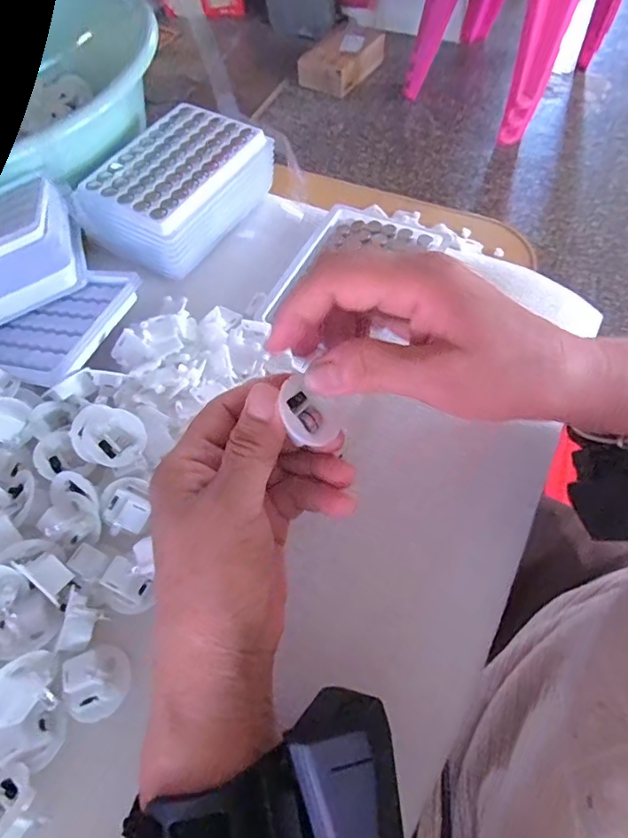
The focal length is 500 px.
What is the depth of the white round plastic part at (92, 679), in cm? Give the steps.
Endpoints: (96, 646), (96, 722)
Actual size: about 3.7 cm
Apparent size = 722 - 646 = 76 px
Distance = focal length * actual size / apparent size = 500 * 3.7 / 76 = 24.3 cm
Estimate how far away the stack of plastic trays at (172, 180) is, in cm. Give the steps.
Endpoints: (244, 122), (114, 253)
Actual size: about 14.3 cm
Apparent size = sqrt((244 - 114)^2 + (253 - 122)^2) = 185 px
Distance = focal length * actual size / apparent size = 500 * 14.3 / 185 = 38.6 cm
